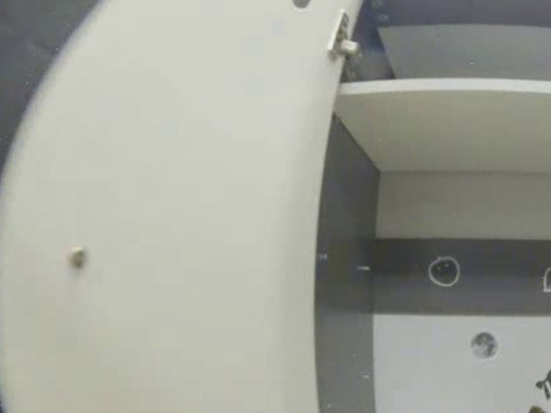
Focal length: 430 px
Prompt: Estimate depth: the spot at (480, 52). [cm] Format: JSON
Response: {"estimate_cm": 53.4}

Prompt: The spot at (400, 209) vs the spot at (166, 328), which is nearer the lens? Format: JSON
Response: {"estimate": "spot at (166, 328)"}

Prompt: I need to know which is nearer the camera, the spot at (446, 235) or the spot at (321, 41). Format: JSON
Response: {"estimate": "spot at (321, 41)"}

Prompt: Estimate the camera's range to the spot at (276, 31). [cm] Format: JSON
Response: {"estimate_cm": 30.3}

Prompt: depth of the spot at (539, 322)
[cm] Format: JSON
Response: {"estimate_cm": 47.7}

